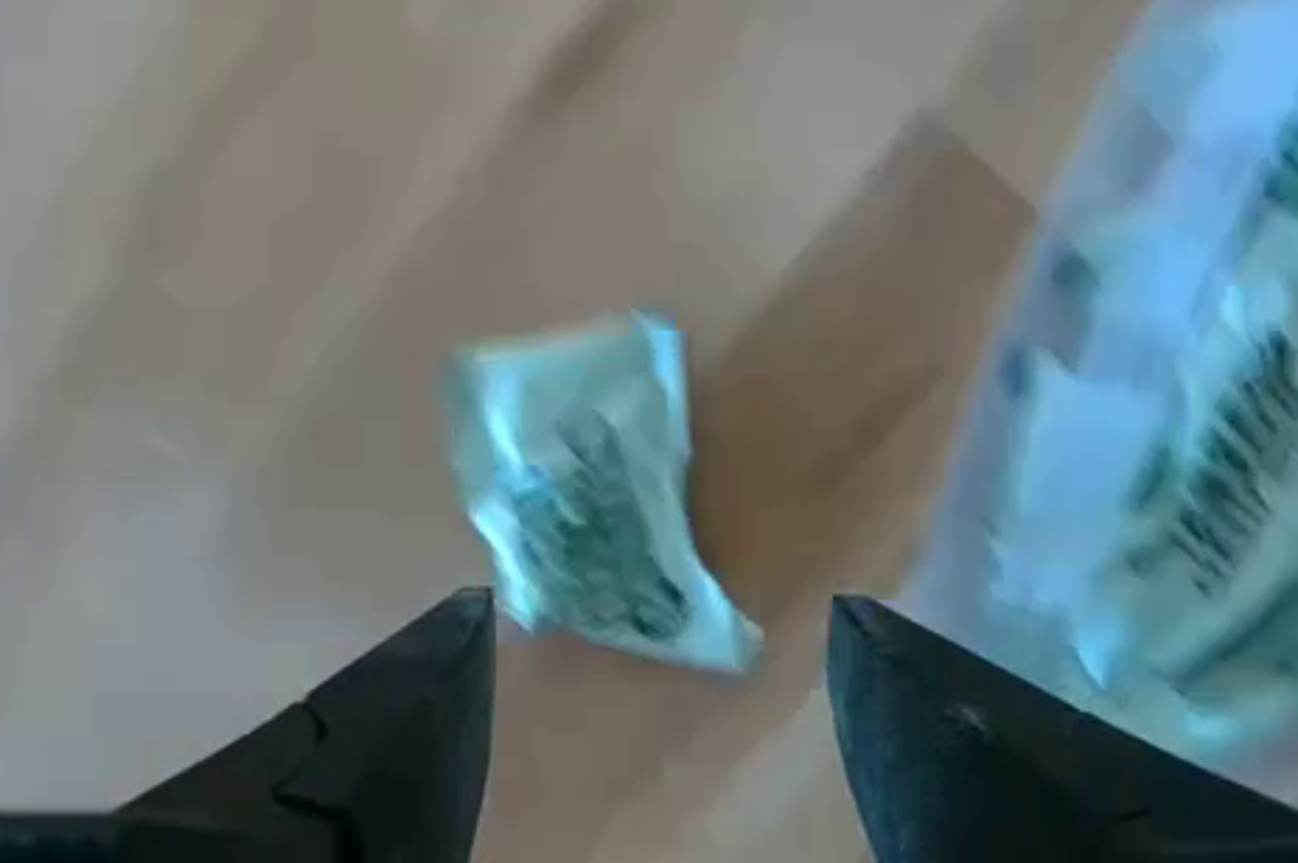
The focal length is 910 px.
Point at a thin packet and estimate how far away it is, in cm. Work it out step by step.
Pixel: (570, 432)
Endpoints: (550, 336), (632, 650)
Apparent span = sqrt((632 - 550)^2 + (650 - 336)^2) = 325 px
True span: about 4.6 cm
Distance = focal length * true span / apparent span = 910 * 4.6 / 325 = 12.9 cm
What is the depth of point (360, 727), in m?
0.071
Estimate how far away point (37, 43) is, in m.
0.116
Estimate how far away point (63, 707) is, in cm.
13.3
